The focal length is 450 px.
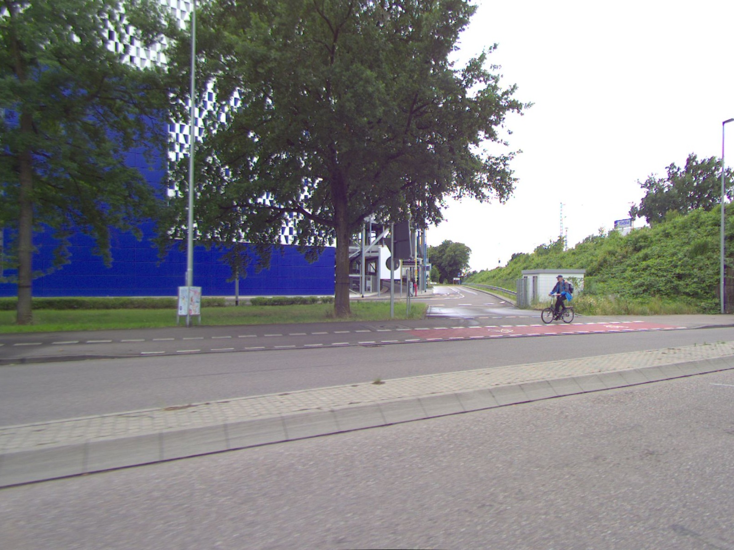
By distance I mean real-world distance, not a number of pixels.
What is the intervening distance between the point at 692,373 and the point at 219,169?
18575 mm

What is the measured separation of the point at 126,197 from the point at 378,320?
11.0 m

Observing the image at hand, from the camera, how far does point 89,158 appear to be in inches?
645

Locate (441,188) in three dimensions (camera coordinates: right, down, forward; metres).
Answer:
(3.29, -3.67, 19.74)

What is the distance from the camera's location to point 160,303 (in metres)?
24.9

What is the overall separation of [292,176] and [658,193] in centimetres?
6710

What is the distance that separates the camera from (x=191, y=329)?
535 inches

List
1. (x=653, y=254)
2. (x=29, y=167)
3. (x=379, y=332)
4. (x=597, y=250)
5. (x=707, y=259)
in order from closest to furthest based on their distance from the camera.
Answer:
(x=379, y=332)
(x=29, y=167)
(x=707, y=259)
(x=653, y=254)
(x=597, y=250)

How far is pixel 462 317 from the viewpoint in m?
17.4

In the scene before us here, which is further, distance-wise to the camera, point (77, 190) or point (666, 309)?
point (666, 309)

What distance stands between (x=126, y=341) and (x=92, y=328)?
2769 millimetres

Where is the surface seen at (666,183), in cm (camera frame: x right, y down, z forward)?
(4869, -1428, 7031)

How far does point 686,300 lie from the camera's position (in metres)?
23.7

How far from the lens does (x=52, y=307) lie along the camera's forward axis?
869 inches

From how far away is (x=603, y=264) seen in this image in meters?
35.5

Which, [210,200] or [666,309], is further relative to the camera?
[666,309]

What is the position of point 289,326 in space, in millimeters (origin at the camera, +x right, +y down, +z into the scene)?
(-2440, 1571, 14527)

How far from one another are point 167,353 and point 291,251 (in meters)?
33.0

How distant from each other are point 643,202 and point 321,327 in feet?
231

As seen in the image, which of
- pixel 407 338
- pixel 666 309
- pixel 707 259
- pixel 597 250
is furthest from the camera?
pixel 597 250

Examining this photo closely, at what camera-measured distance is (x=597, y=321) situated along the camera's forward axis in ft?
56.5

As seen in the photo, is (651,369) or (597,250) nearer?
(651,369)

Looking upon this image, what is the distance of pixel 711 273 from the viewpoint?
23.8 meters
